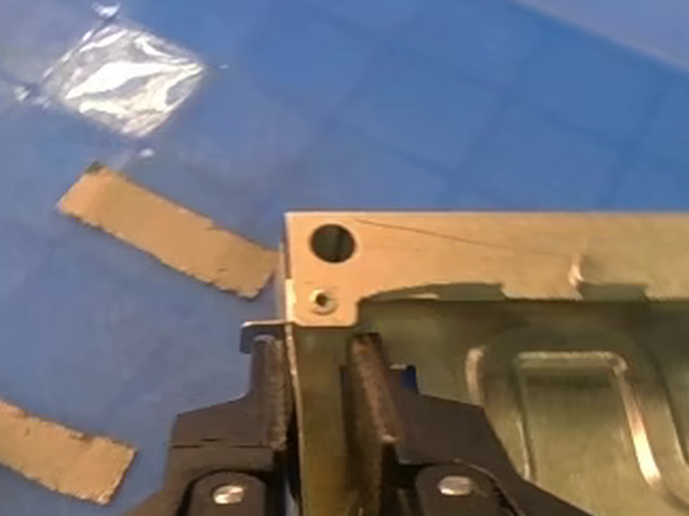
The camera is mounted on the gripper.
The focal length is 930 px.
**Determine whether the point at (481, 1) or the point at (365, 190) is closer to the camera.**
The point at (365, 190).

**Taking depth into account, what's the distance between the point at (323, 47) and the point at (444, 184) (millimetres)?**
~55 mm.

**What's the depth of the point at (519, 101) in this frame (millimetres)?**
~266 mm.

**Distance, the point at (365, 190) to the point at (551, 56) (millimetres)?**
~80 mm.

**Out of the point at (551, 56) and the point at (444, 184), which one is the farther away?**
The point at (551, 56).

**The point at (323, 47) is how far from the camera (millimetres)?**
~265 mm.

